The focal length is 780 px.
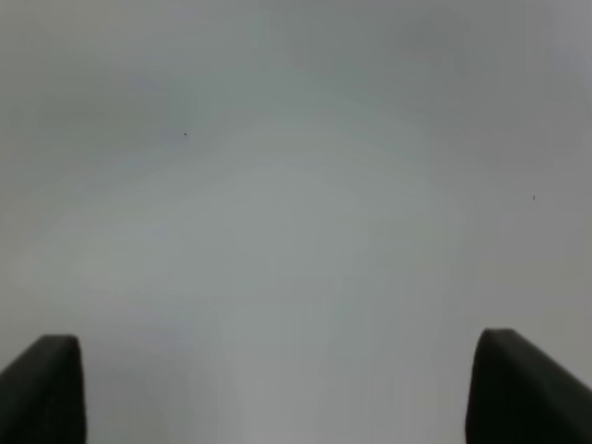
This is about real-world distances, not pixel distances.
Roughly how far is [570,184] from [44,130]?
261 millimetres

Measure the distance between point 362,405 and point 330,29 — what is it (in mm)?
206

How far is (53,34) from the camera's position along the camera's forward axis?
0.406 meters

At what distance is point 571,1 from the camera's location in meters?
0.459

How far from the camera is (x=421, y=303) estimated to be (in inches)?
14.19

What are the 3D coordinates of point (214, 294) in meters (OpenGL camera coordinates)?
(-0.036, -0.032, -0.350)

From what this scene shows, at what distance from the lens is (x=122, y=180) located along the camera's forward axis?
0.371m

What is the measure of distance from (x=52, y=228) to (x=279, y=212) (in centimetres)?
10.5

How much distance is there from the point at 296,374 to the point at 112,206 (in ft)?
0.378

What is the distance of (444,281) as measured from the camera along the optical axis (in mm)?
367

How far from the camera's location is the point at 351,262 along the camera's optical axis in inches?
14.38

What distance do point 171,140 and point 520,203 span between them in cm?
17.4

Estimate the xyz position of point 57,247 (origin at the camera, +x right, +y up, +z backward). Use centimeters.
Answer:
(-10.7, -1.2, -35.1)

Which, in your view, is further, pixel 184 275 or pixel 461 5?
pixel 461 5

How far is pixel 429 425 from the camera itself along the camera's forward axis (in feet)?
1.101

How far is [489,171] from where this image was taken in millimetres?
398

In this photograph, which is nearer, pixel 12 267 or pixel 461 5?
pixel 12 267

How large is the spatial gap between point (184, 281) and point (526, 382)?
0.245 metres

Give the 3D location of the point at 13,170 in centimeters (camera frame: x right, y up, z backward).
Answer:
(-13.4, 2.4, -36.7)

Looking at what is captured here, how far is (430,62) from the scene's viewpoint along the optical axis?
426 mm

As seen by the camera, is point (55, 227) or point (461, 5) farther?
point (461, 5)
